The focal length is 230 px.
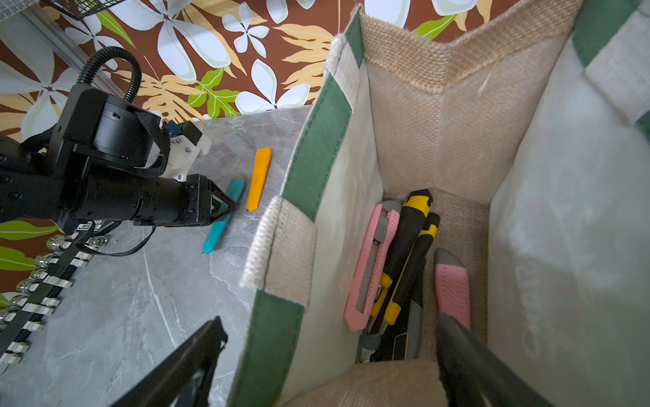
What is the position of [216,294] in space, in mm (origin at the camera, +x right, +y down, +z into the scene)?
(-164, 130, 349)

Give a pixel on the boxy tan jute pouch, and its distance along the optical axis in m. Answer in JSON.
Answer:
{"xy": [318, 141], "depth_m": 0.142}

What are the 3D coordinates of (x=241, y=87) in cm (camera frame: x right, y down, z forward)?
(-21.2, -28.0, 59.3)

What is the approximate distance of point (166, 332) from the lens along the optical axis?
0.338 meters

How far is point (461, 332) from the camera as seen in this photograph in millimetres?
77

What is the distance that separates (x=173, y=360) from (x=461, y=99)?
21.3 centimetres

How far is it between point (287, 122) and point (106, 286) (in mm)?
467

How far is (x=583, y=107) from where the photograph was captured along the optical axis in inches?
5.03

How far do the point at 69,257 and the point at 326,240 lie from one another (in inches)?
24.17

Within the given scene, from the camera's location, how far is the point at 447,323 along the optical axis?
8.5 centimetres

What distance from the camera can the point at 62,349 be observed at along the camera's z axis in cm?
37.2

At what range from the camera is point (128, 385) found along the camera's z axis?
0.311 m

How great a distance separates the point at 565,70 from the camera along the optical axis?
0.138m

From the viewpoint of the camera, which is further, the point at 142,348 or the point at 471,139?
the point at 142,348

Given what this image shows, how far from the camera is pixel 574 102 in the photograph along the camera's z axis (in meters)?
0.133

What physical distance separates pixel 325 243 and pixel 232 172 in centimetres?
40.6

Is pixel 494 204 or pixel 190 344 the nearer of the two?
pixel 190 344
